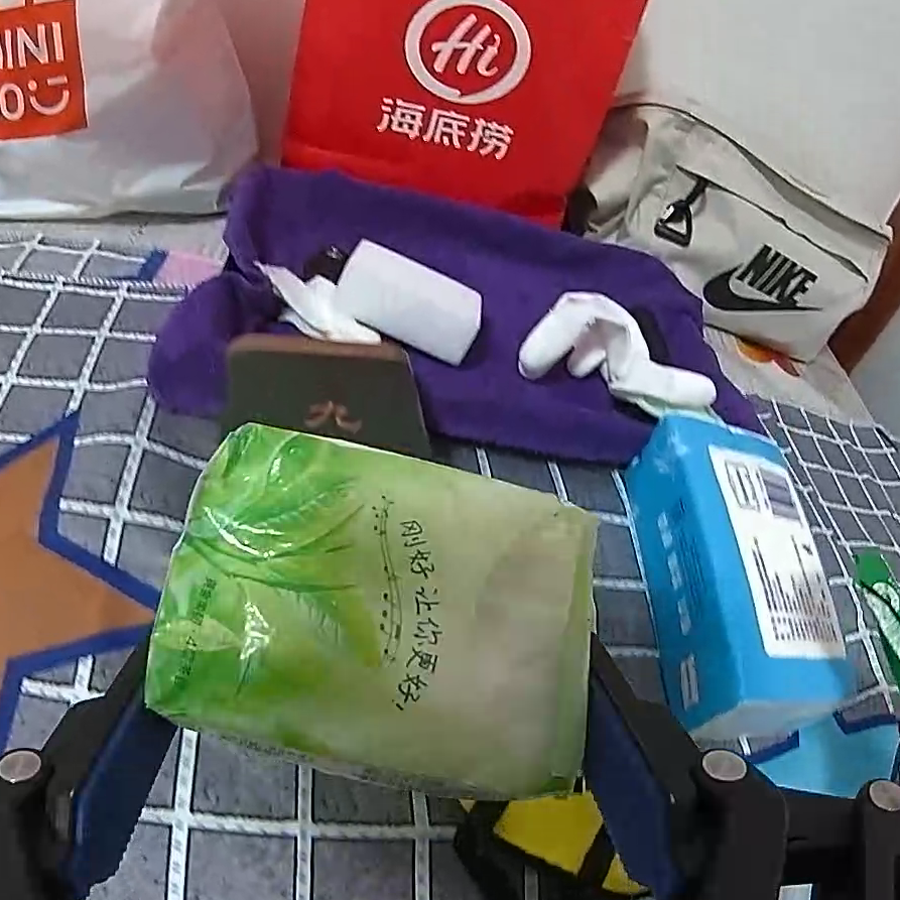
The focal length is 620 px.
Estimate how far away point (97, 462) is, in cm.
25.8
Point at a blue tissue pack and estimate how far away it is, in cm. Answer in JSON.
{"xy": [746, 624], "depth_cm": 22.0}
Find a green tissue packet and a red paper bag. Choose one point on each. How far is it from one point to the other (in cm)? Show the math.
Green tissue packet: pixel (371, 615), depth ≈ 9.5 cm
Red paper bag: pixel (467, 23), depth ≈ 32.8 cm
Offset across the image ≈ 33.2 cm
Depth offset = 32.8 − 9.5 = 23.3 cm
Total distance = √(offset across the image² + depth offset²) = √(33.2² + 23.3²) = 40.6 cm
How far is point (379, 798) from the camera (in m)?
0.204
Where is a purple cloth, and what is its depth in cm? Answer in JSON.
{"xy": [281, 215], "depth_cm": 39.8}
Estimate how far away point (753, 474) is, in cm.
27.5
